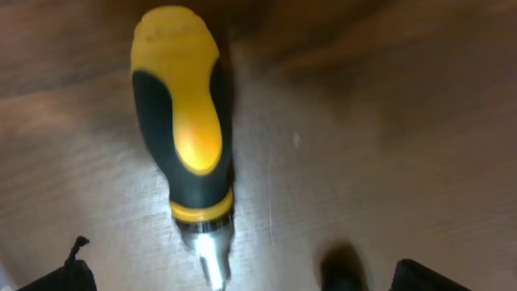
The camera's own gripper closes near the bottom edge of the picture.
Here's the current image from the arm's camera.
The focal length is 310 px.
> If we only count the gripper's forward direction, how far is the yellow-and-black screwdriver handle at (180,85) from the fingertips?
0.7 in
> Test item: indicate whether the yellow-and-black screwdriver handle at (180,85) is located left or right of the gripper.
left
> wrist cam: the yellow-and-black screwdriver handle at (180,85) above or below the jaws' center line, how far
2.2 in up
